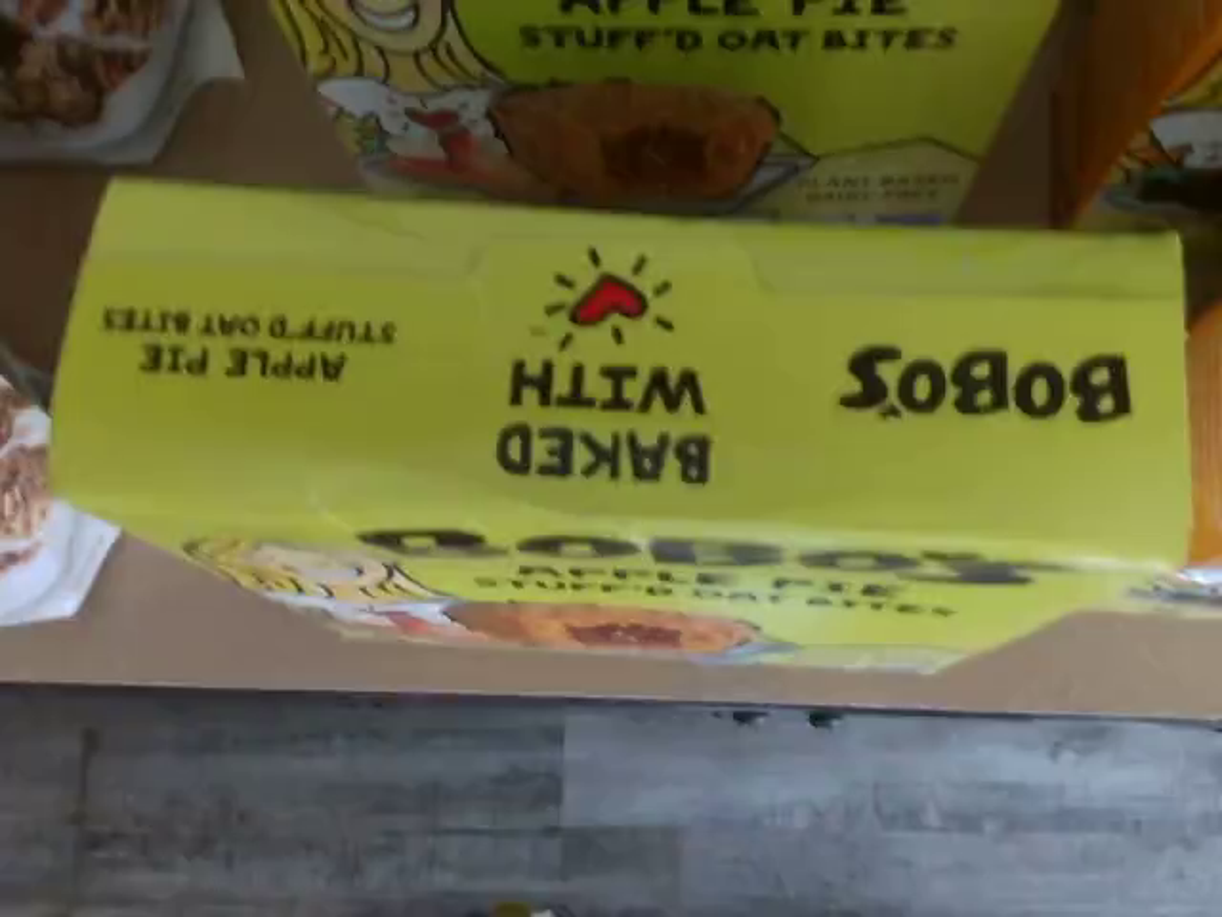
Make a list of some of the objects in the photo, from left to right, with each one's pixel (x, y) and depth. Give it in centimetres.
1. white snack package: [52, 553]; 28.3 cm
2. white snack package: [98, 81]; 30.2 cm
3. yellow-green snack box: [564, 430]; 15.6 cm
4. yellow-green snack box: [814, 109]; 25.4 cm

